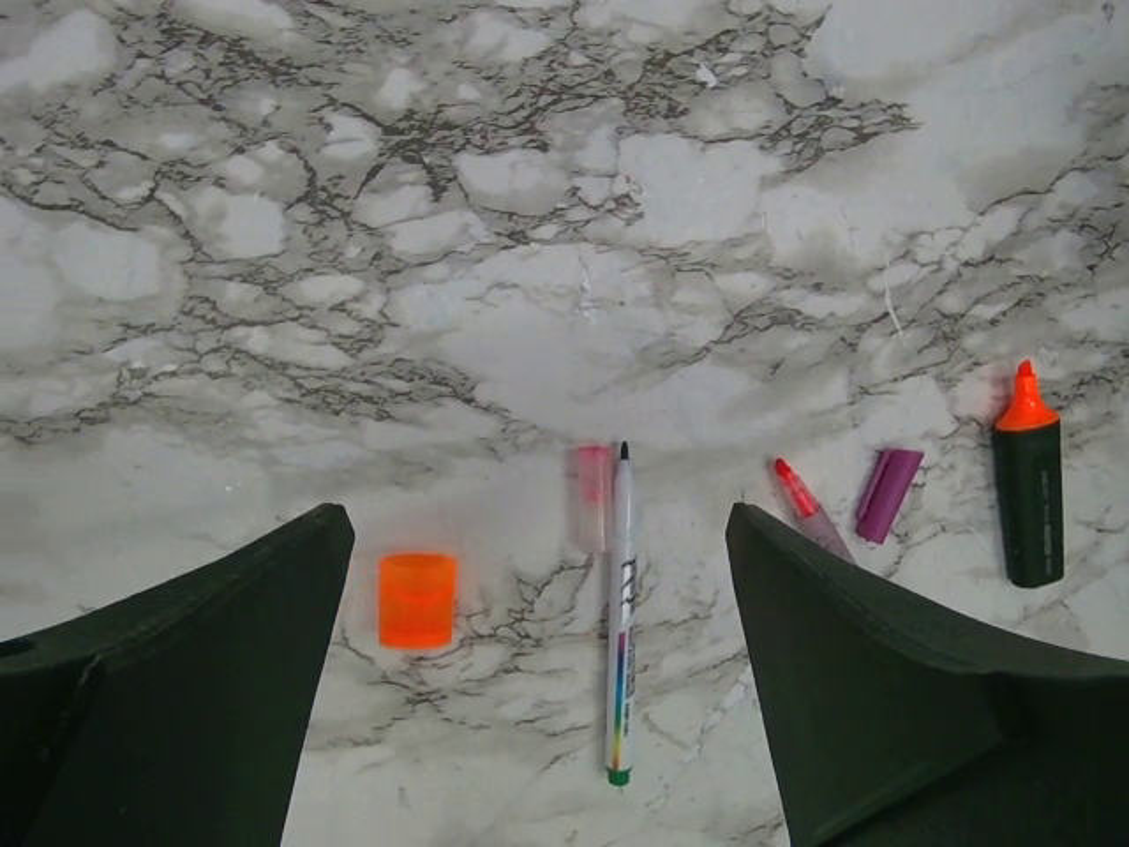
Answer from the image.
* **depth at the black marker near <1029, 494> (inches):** 11.5
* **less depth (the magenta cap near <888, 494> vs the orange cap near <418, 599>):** orange cap
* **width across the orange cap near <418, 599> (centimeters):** 2.8
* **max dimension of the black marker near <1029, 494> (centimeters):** 10.0
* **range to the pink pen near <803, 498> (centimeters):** 27.7
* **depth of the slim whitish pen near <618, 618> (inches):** 10.4
